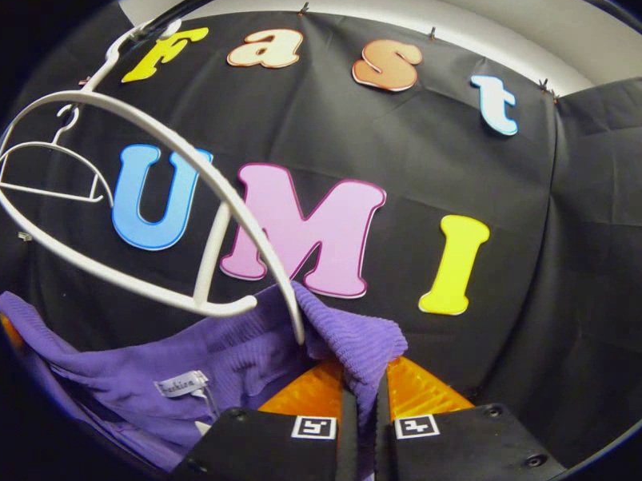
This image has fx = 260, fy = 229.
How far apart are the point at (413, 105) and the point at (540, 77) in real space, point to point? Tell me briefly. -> Somewhere around 83.9 cm.
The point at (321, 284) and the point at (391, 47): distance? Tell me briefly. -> Around 77.9 cm, point to point.
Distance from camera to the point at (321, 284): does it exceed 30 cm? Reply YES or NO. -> YES
